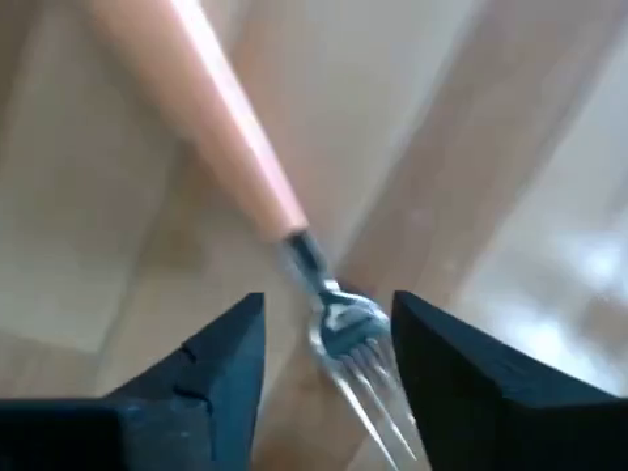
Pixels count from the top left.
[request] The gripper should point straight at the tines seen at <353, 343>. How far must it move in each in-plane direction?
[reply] right: 0.9 centimetres; down: 2.4 centimetres
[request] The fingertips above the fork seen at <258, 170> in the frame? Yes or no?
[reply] no
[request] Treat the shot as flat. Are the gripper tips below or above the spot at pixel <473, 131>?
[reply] below
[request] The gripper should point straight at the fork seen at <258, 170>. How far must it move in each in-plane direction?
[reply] left: 1.9 centimetres; up: 3.4 centimetres
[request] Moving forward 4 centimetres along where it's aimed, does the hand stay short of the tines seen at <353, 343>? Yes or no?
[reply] no
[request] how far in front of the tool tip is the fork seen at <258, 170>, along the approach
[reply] 0.7 centimetres
